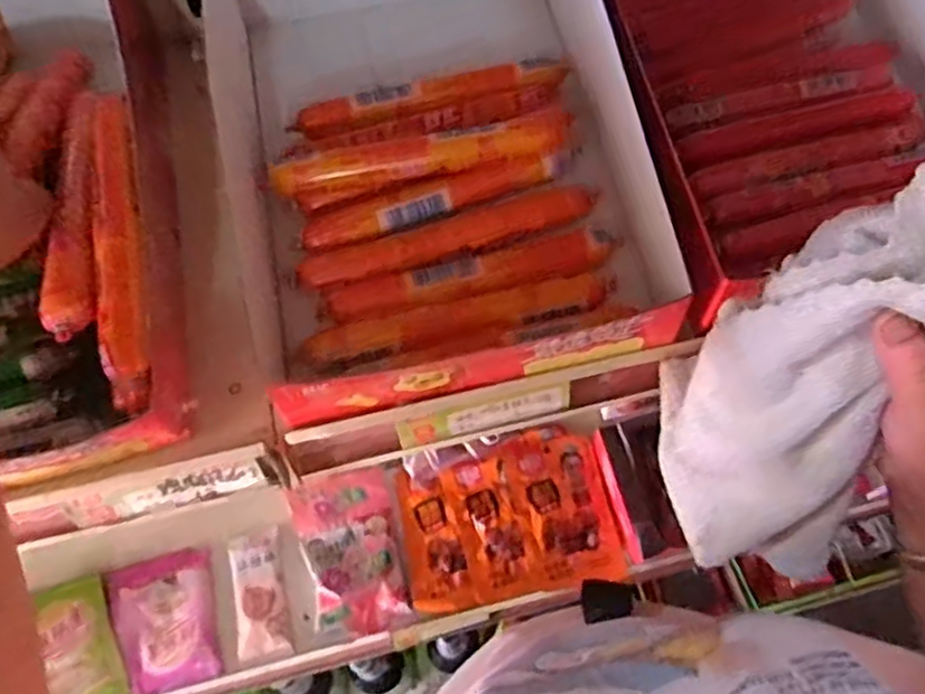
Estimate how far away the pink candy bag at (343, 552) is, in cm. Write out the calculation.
Edge pixels: (335, 474), (367, 635)
Real size ≈ 15.3 cm
Apparent size = √((367 − 335)² + (635 − 474)²) = 164 px
Focal length ≈ 780 px
Distance from the camera = focal length × real size ÷ apparent size = 780 × 15.3 ÷ 164 = 72.8 cm
